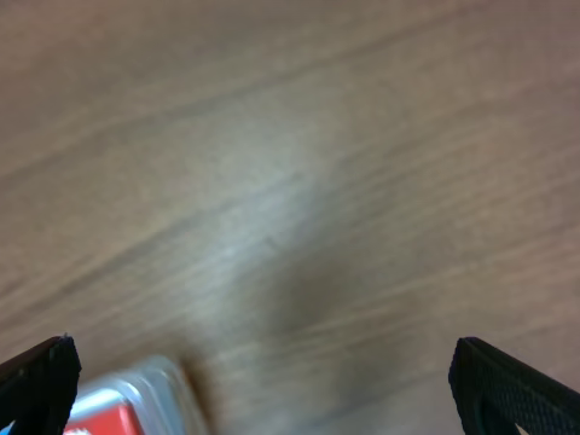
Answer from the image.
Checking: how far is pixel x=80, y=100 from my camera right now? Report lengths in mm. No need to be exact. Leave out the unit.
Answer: 339
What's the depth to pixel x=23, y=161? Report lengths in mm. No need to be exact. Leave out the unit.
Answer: 333
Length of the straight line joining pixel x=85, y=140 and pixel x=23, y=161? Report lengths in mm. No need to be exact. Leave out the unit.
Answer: 60
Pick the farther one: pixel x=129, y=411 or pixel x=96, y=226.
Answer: pixel x=96, y=226
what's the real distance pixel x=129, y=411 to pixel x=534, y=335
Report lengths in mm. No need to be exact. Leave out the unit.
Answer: 315
